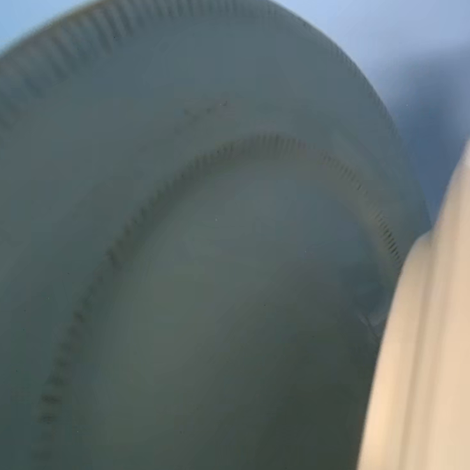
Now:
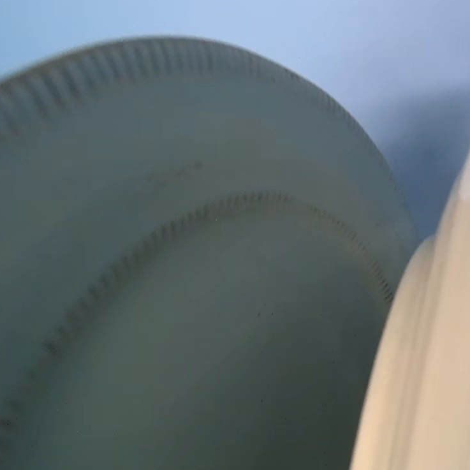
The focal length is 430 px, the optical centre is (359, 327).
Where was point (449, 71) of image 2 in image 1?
[451, 28]
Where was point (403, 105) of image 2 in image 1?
[405, 64]
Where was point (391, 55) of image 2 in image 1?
[394, 12]
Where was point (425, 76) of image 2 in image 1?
[427, 34]
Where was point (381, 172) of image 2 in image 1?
[391, 121]
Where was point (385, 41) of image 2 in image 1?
out of view
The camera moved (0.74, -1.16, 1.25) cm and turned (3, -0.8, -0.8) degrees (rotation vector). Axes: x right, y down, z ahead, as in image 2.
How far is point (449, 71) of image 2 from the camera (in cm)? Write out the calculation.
Match in image 1: (451, 28)
Lens distortion: small, but non-square pixels can throw off triangulation
Depth by eye ~ 22.4 cm
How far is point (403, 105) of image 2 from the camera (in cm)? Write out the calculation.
Match in image 1: (405, 64)
Lens distortion: small, but non-square pixels can throw off triangulation
Depth by eye ~ 24.8 cm
